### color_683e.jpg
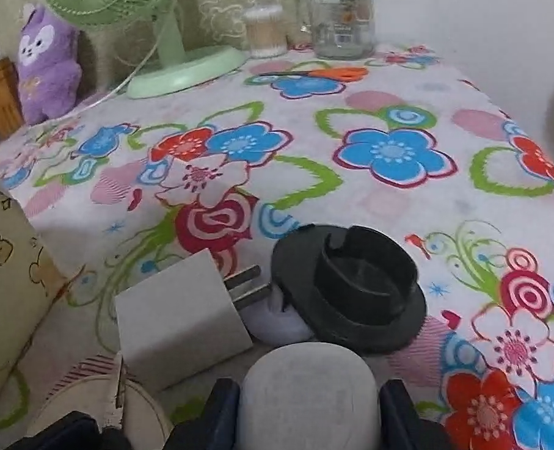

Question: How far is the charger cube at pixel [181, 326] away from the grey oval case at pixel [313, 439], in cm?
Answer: Straight line: 6.0 cm.

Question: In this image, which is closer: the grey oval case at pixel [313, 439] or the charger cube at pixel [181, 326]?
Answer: That would be the grey oval case.

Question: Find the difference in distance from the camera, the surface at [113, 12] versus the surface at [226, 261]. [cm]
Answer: It's 18.4 cm deeper.

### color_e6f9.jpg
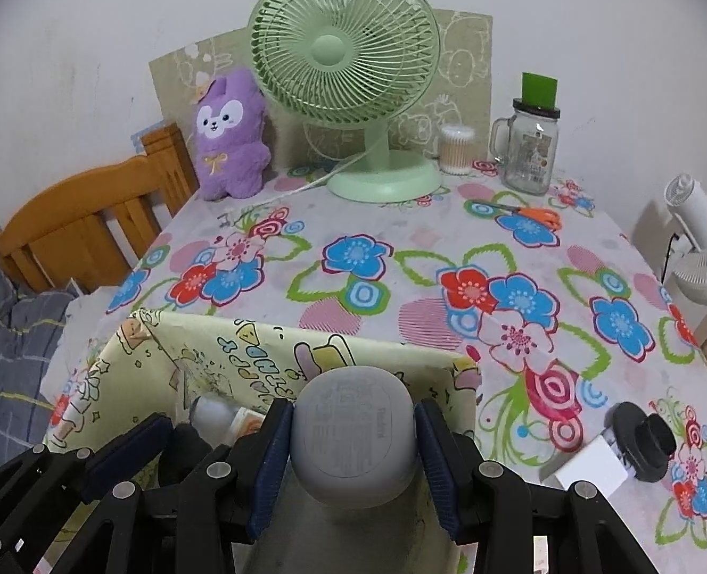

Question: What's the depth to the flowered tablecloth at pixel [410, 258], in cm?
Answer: Maybe 33.5 cm.

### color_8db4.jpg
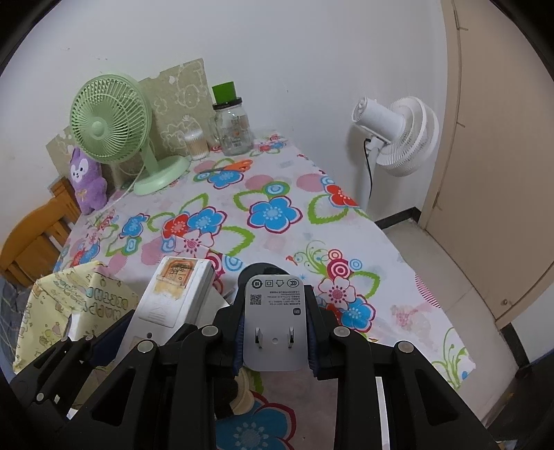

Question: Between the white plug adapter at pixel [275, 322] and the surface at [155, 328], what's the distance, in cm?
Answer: roughly 8.2 cm

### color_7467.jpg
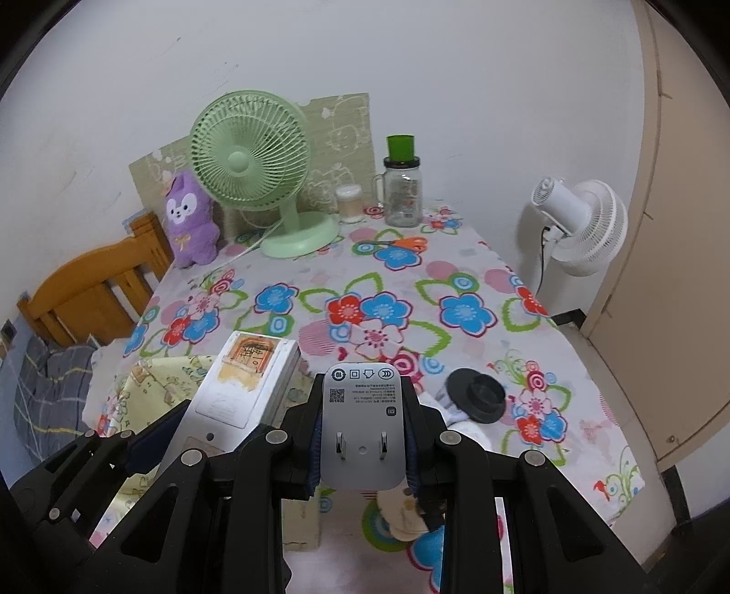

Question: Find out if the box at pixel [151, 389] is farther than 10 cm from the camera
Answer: Yes.

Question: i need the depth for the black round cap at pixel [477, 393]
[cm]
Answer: Estimated at 25.4 cm.

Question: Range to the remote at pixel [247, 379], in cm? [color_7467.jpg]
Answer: Looks like 13.4 cm.

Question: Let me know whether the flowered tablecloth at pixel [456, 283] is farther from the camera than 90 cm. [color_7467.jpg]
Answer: No.

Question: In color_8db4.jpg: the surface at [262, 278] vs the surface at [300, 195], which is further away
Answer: My answer is the surface at [300, 195].

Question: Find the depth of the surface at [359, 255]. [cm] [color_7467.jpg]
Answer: It's roughly 49.5 cm from the lens.

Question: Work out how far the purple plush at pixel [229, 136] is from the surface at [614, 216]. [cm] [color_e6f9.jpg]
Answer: About 80.5 cm, straight-line.

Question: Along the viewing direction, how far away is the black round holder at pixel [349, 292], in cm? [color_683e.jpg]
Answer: 12.6 cm or so.

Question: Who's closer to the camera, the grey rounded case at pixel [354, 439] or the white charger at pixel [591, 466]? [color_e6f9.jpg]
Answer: The grey rounded case, by the look of it.

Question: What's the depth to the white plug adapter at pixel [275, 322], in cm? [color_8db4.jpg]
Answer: The depth is 9.0 cm.

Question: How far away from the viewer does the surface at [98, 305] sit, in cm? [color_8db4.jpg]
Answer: Estimated at 14.4 cm.

